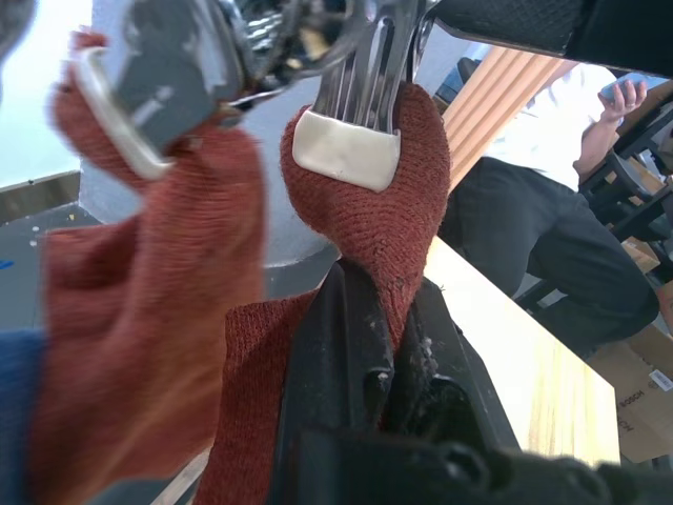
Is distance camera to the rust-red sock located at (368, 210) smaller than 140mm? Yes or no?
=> yes
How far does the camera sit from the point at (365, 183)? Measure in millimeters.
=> 78mm
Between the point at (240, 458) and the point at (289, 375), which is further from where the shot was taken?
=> the point at (240, 458)
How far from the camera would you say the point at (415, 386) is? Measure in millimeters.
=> 62mm
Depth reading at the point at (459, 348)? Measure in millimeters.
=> 65mm
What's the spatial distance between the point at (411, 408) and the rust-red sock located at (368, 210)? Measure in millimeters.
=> 35mm
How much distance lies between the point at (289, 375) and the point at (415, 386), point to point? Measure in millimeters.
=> 19mm
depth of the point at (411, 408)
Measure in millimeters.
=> 63mm
